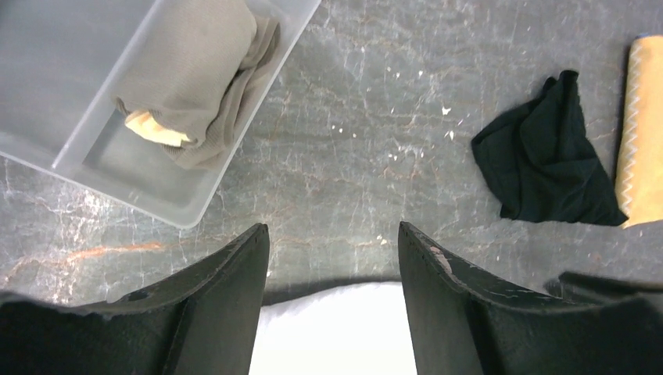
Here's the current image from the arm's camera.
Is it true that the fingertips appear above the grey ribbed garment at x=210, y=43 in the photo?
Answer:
No.
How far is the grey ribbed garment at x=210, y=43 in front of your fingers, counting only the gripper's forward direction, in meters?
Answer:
Estimated 0.095 m.
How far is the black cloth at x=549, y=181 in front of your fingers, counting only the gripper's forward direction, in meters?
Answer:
Estimated 0.155 m.
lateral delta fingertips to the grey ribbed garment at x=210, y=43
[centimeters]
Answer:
Roughly 6.5 cm left for the grey ribbed garment at x=210, y=43.
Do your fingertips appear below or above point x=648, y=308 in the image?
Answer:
In the image, the fingertips are above point x=648, y=308.
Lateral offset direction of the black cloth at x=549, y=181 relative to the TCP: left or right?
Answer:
That's right.
